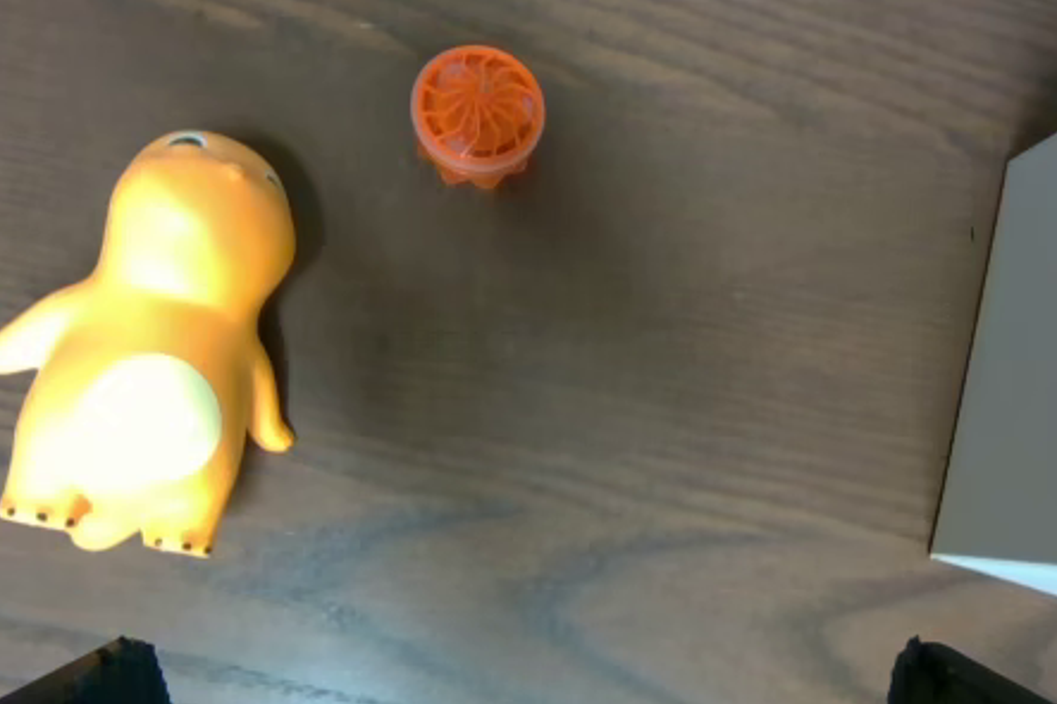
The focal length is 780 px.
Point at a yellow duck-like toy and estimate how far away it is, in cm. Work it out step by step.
Pixel: (149, 397)
Opposite edges: (127, 534), (131, 162)
Apparent span = √((131 - 127)² + (534 - 162)²) = 372 px
Real span ≈ 11.6 cm
Depth = focal length × real span / apparent span = 780 × 11.6 / 372 = 24.3 cm
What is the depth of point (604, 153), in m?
0.327
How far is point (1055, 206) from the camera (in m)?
0.300
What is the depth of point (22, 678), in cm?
27.3
